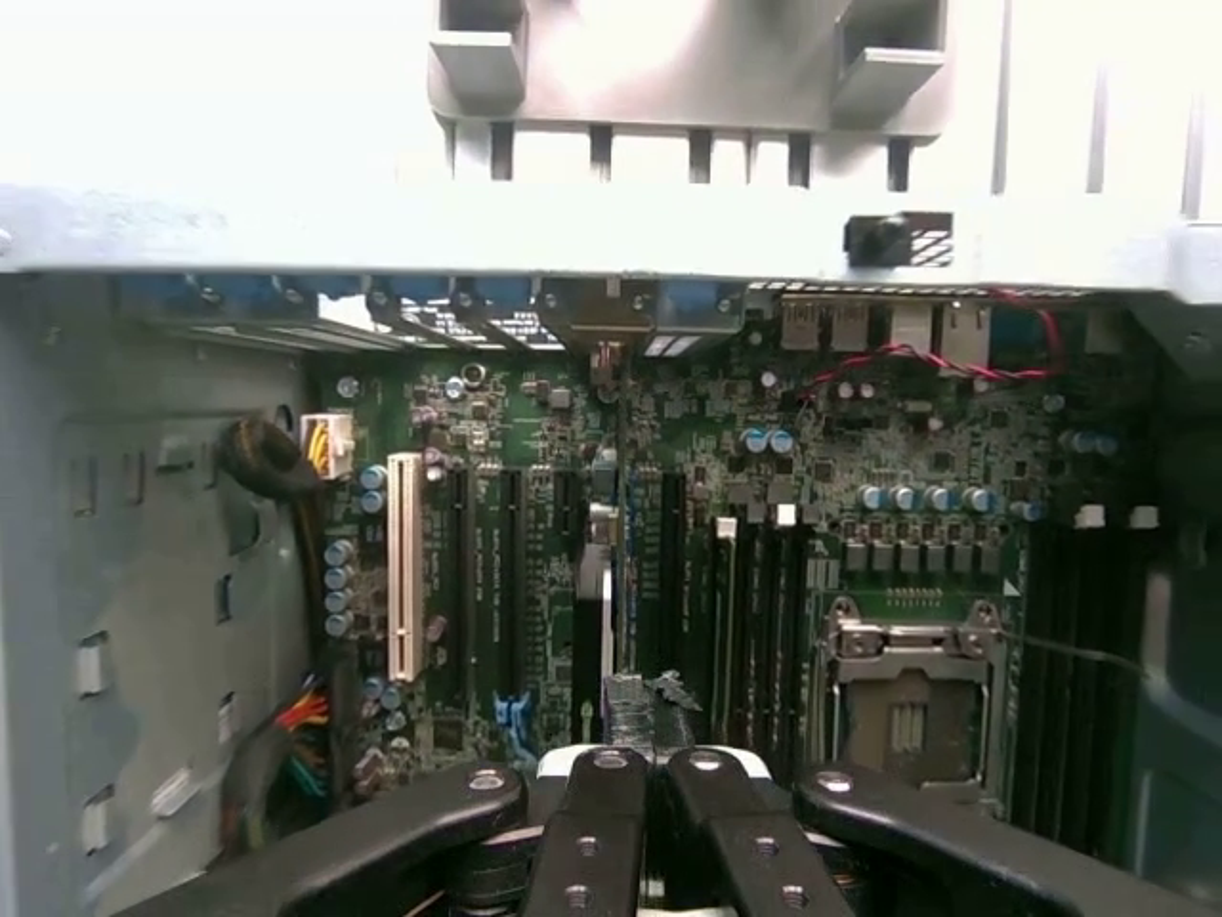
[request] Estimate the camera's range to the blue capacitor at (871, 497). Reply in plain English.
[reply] The range from the camera to the blue capacitor at (871, 497) is 28.4 centimetres.
